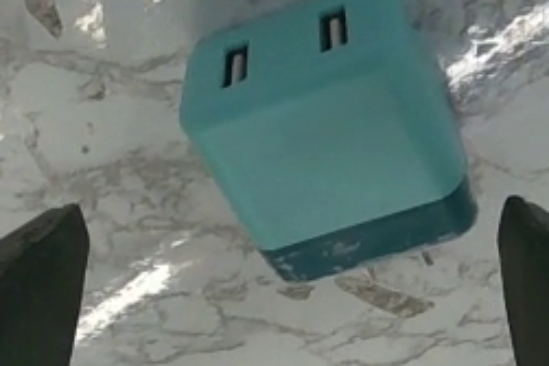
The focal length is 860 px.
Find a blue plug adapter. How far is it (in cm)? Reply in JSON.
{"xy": [316, 112], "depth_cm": 13.7}
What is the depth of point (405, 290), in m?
0.208
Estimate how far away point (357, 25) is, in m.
0.140
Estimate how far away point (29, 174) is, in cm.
18.1
